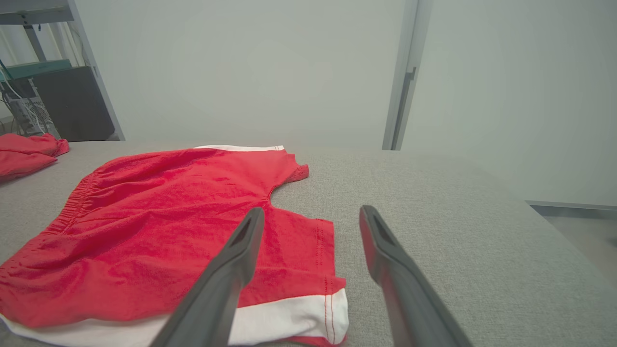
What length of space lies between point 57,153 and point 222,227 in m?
0.46

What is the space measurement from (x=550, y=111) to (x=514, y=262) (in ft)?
2.42

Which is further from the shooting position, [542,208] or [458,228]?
[542,208]

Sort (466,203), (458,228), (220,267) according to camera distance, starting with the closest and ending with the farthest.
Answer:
(220,267) → (458,228) → (466,203)

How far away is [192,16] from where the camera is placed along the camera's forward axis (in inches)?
25.17

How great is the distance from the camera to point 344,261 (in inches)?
9.26

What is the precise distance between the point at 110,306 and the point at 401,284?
22.2cm

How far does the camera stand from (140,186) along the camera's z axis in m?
0.31

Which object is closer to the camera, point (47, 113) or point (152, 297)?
point (152, 297)

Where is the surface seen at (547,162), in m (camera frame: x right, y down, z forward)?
(0.798, -0.104, 0.762)

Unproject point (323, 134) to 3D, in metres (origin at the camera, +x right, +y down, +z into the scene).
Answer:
(0.051, -0.198, 0.790)

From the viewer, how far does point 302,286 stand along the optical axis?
190mm

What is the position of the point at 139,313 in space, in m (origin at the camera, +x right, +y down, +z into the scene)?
(-0.131, 0.093, 0.181)

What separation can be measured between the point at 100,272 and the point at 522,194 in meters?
1.15

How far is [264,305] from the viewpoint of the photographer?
0.627ft

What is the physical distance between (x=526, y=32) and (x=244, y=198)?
2.690 feet

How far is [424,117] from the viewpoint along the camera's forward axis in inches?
28.85

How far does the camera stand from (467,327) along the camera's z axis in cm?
18.7

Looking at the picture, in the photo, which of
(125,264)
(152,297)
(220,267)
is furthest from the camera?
(125,264)

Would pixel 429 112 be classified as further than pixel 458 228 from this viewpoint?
Yes

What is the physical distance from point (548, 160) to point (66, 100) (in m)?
2.21

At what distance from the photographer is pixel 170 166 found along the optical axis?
13.77 inches

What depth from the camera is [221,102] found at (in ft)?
2.50
